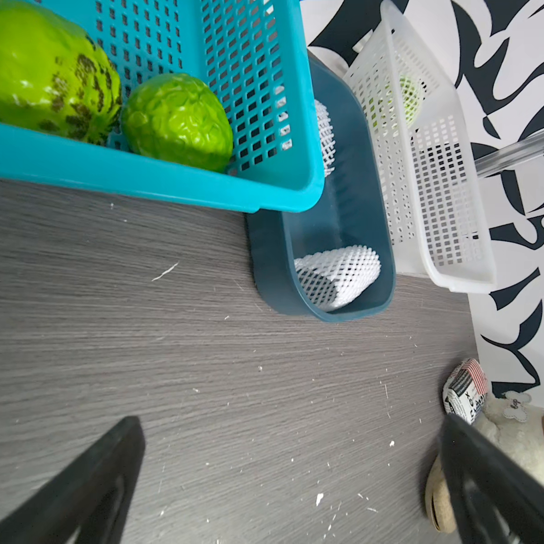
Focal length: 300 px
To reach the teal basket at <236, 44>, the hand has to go left.
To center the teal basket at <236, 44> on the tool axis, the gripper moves 4.0 cm left and 12.6 cm up.
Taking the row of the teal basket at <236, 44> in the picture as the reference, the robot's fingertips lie below it.
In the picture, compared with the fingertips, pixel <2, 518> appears lower.
